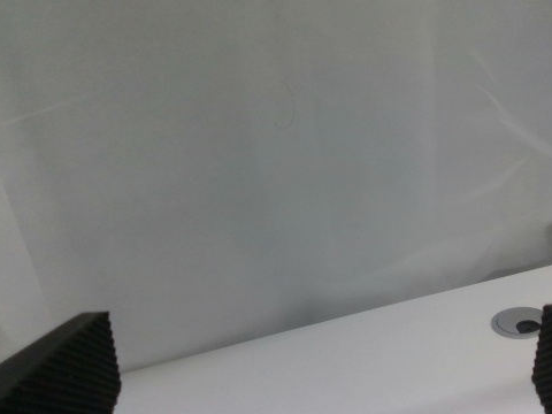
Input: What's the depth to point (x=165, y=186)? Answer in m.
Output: I'd say 0.574 metres.
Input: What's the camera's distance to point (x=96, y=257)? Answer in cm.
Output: It's roughly 58.6 centimetres from the lens.
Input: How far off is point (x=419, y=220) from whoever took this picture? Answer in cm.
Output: It's 62.5 centimetres away.
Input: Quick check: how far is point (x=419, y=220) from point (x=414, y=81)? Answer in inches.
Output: About 6.5 inches apart.
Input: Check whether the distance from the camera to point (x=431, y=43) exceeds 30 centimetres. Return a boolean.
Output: true
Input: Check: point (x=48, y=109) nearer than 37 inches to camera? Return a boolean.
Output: true
